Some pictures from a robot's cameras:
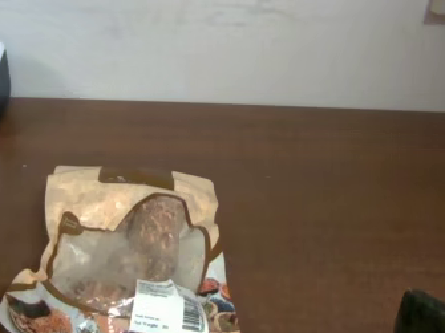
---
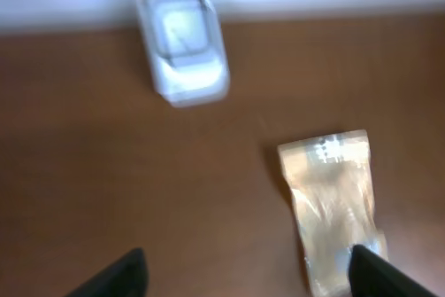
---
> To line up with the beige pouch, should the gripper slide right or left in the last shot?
right
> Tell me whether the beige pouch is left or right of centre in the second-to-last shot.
left
